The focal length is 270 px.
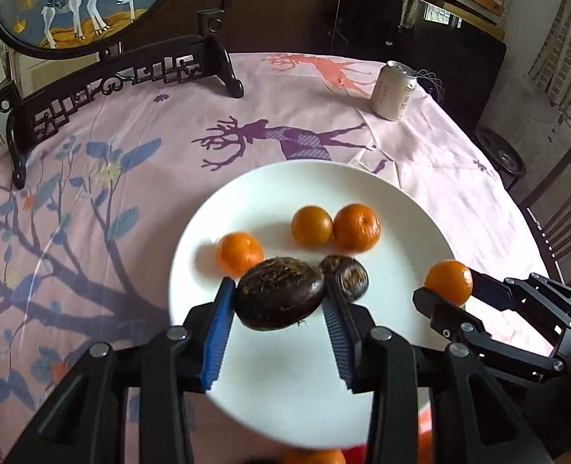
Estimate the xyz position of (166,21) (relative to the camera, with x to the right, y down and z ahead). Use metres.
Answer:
(-0.446, -0.787, 0.704)

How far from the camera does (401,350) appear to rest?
6.9 centimetres

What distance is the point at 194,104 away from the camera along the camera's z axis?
348mm

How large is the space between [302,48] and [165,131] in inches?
34.09

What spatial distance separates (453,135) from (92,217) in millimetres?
557

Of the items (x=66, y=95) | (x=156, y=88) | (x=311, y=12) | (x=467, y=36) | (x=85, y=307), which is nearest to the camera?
(x=85, y=307)

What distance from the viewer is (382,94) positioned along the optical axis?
366mm

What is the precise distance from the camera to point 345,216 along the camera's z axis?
0.746 feet

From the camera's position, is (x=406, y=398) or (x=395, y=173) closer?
(x=406, y=398)

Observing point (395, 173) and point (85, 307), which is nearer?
point (85, 307)

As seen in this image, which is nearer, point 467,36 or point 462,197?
point 462,197

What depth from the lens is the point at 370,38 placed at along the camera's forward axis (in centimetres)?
199.5

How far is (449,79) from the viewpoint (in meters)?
1.223

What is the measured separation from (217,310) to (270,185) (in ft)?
0.576

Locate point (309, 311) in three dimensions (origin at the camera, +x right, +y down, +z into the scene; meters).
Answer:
(0.010, 0.034, 0.111)

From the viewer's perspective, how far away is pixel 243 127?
1.080ft

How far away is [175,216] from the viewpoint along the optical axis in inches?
9.63

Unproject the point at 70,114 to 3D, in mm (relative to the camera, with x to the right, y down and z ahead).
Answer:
(-331, -175, 283)

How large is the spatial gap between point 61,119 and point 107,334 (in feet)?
1.125

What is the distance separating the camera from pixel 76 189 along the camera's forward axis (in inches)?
9.74

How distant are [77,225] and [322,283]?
0.867 feet

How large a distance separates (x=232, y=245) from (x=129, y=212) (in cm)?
12.8

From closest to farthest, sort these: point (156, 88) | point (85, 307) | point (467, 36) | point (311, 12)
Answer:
point (85, 307) < point (156, 88) < point (311, 12) < point (467, 36)
